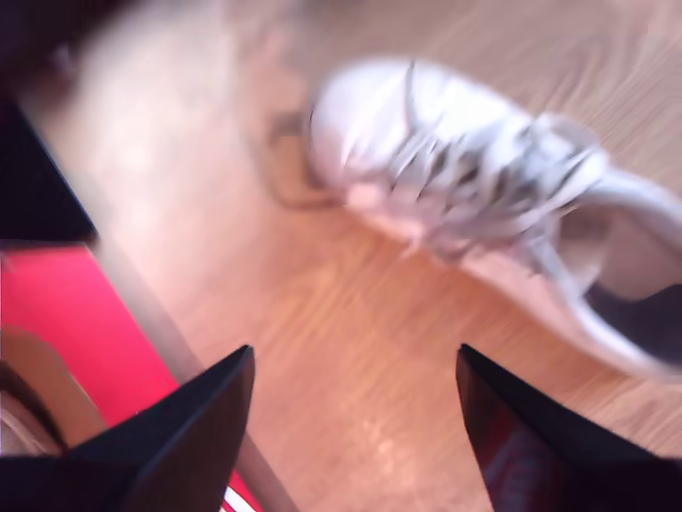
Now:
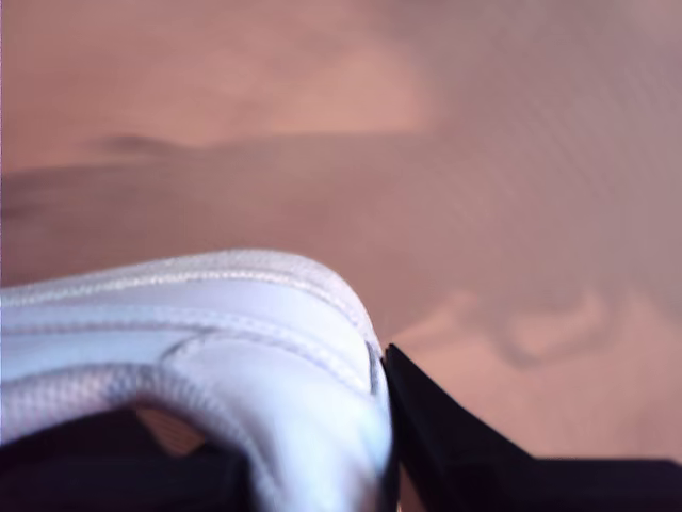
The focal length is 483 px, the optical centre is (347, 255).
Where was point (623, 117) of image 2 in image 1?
out of view
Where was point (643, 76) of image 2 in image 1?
out of view
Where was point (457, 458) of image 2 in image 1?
on the gripper
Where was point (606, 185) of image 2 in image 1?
out of view
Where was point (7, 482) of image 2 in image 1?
on the gripper
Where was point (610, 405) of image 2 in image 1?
out of view
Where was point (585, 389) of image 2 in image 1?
out of view
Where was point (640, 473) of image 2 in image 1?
on the gripper
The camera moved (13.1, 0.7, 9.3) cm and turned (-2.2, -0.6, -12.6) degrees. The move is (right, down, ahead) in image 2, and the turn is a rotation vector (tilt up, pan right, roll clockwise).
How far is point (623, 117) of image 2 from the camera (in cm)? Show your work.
In image 1: out of view, so can't triangulate
Estimated depth ≈ 19.6 cm
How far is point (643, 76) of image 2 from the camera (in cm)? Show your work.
In image 1: out of view, so can't triangulate
Estimated depth ≈ 19.4 cm
